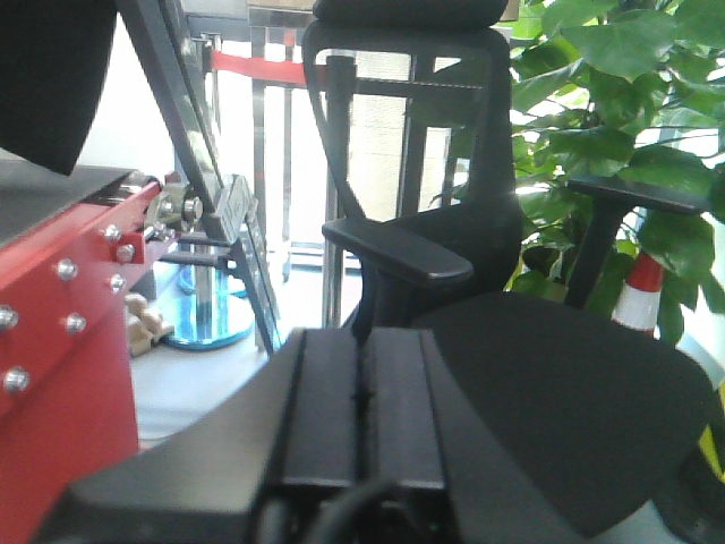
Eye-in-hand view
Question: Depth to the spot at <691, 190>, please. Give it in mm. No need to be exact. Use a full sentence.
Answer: The spot at <691, 190> appears at a camera distance of 1082 millimeters.

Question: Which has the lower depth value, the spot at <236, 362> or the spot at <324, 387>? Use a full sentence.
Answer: Of the spot at <324, 387> and the spot at <236, 362>, the one nearer the lens is the spot at <324, 387>.

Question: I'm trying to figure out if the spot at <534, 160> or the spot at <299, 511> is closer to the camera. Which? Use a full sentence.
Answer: Between the spot at <534, 160> and the spot at <299, 511>, the lens is nearest to the spot at <299, 511>.

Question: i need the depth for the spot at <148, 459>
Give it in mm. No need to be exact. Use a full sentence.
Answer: In camera coordinates, the spot at <148, 459> has a depth of 71 millimeters.

